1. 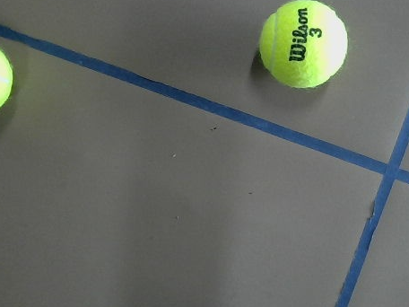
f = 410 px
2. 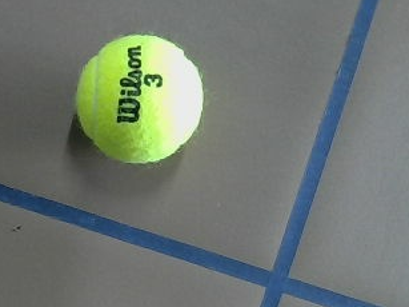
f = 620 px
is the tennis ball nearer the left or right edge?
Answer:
left
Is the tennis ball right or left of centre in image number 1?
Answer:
right
